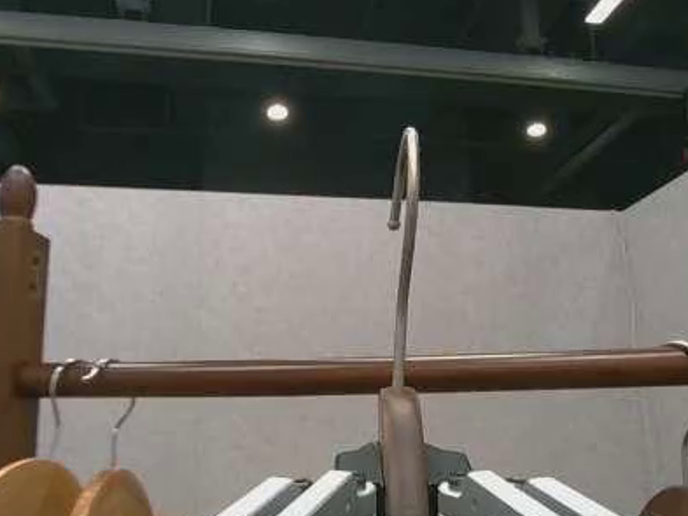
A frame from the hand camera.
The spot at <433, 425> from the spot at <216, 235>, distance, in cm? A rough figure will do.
88 cm

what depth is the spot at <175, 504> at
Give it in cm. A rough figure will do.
191 cm

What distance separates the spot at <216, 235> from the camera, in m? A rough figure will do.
2.15 m

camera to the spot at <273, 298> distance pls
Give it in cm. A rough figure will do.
217 cm

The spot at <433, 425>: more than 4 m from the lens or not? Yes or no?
no

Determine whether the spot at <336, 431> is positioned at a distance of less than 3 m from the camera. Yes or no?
yes

